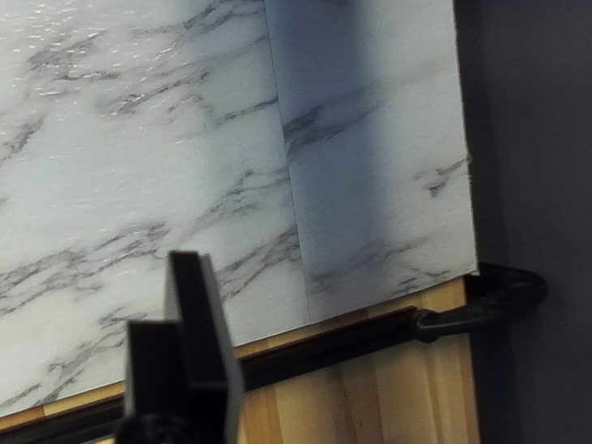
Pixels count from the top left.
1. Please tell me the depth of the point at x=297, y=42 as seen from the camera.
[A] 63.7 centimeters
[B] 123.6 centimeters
A
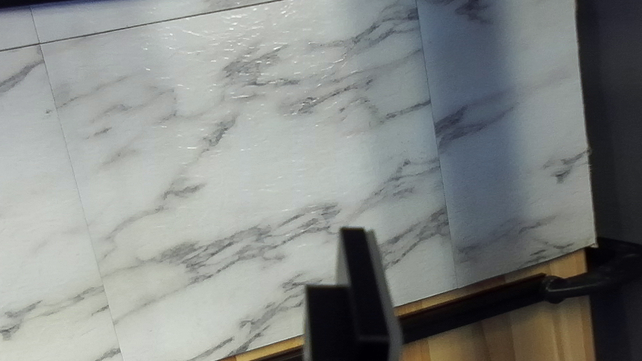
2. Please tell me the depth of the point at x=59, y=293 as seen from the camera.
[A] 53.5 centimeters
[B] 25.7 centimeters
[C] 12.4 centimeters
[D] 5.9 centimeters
A
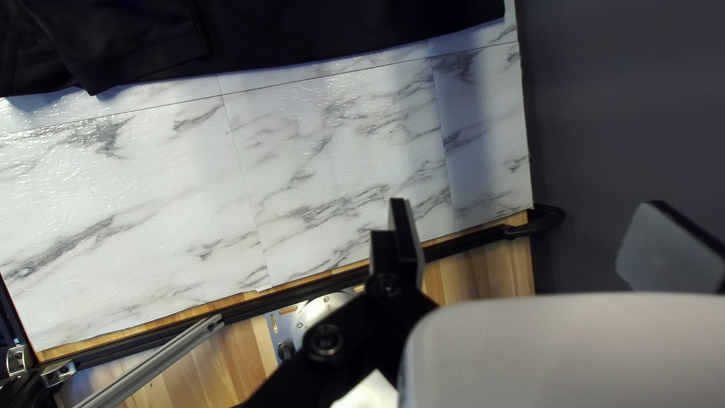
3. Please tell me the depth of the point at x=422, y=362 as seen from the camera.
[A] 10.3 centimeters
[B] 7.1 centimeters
B
